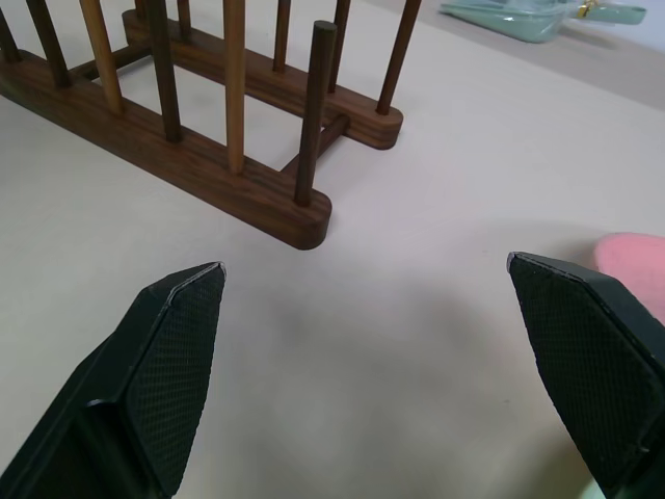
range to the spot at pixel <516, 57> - 0.40m.
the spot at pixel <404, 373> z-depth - 0.15m.
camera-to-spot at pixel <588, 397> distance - 0.07m.
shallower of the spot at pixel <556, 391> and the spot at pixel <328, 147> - The spot at pixel <556, 391>.
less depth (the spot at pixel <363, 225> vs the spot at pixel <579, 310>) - The spot at pixel <579, 310>.
